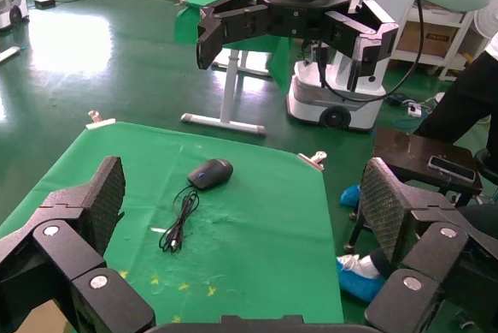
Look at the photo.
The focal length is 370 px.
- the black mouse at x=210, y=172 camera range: 0.764 m
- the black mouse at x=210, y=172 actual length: 0.096 m
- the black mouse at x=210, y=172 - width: 0.057 m
